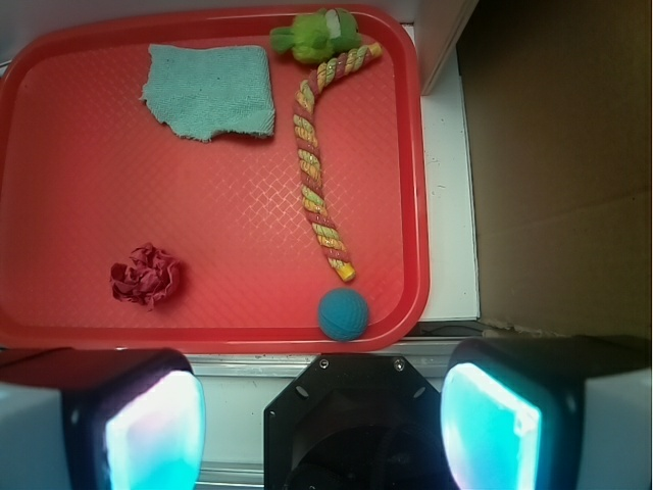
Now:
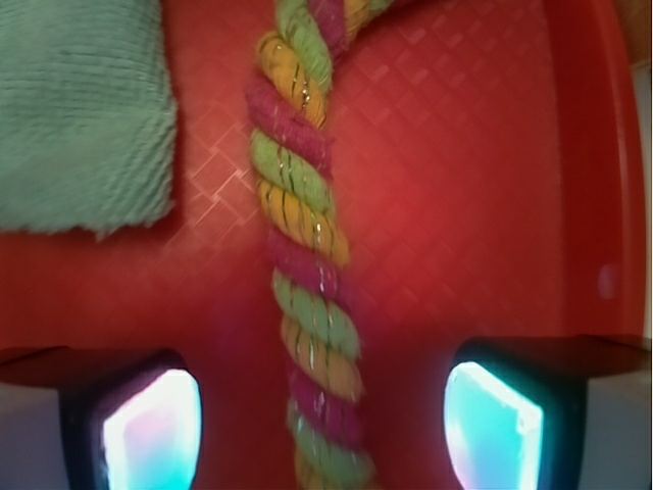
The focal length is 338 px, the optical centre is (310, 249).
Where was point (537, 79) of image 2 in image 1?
[387, 98]
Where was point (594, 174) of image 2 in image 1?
[403, 125]
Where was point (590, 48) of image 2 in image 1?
[403, 84]
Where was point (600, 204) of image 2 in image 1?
[405, 134]
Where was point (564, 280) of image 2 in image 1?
[397, 163]
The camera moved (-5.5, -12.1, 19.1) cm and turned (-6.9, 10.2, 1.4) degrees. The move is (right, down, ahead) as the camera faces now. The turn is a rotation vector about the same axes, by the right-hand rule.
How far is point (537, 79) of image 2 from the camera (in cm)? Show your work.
Same point in image 1: (387, 98)
Lens distortion: too large to triangulate
Estimated depth ≈ 9.5 cm
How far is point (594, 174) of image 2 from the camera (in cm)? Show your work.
Same point in image 1: (403, 125)
Lens distortion: too large to triangulate
Estimated depth ≈ 9.0 cm
